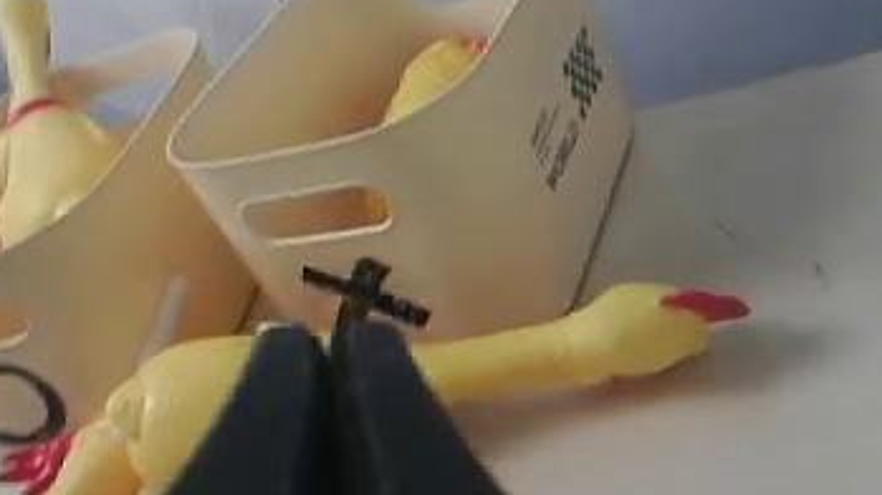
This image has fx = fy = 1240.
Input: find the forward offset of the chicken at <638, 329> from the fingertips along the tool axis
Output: Roughly 13.6 in ahead of the tips.
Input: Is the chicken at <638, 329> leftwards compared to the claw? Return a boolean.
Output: False
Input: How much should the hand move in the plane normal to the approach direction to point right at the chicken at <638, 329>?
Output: Shift 5.3 in right and 8.1 in down.
